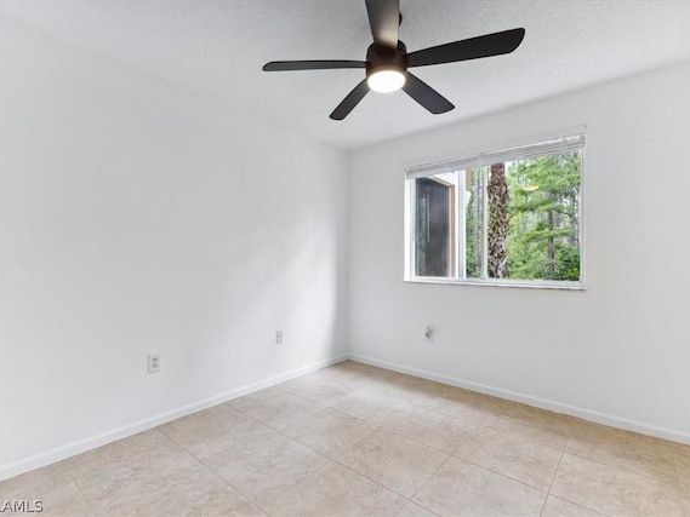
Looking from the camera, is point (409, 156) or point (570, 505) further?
point (409, 156)

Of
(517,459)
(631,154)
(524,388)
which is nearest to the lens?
(517,459)

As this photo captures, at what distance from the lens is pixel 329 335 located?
386 cm

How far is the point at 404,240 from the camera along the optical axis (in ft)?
12.0

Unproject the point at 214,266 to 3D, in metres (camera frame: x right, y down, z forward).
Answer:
(-1.04, 0.07, 2.79)

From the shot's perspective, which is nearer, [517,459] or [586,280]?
[517,459]

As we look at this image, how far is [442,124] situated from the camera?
10.7ft

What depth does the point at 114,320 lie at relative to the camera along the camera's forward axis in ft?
7.40

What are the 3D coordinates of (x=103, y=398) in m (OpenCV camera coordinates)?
(-1.52, 0.88, 2.20)

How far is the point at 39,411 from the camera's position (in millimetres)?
1968

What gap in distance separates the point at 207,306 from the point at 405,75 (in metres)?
2.14

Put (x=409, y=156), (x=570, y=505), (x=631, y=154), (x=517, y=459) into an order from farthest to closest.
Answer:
(x=409, y=156) → (x=631, y=154) → (x=517, y=459) → (x=570, y=505)

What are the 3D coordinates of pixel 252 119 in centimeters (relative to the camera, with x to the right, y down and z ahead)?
(-81, -122, 307)

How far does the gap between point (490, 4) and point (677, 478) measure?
266 cm

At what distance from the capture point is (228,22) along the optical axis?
1874mm

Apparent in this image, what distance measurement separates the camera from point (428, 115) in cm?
306

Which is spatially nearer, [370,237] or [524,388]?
[524,388]

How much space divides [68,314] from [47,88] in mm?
1307

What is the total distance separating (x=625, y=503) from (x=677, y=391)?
1023mm

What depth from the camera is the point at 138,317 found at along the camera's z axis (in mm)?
2368

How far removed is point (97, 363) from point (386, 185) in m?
2.92

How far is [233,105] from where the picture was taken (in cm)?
287

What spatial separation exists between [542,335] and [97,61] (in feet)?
12.0
